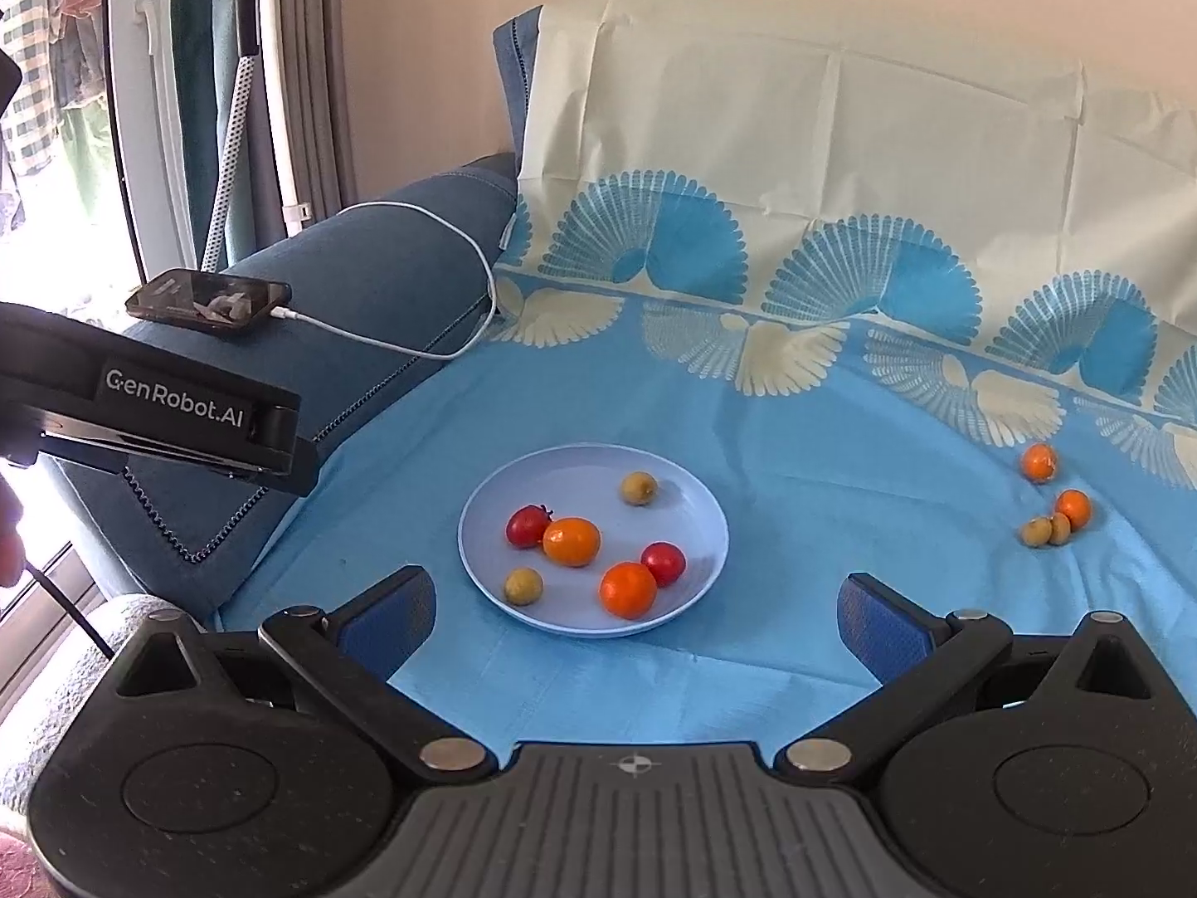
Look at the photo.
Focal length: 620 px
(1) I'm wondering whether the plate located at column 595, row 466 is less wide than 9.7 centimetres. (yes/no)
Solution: no
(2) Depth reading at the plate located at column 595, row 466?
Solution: 51 centimetres
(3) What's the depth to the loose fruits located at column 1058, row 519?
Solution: 45 centimetres
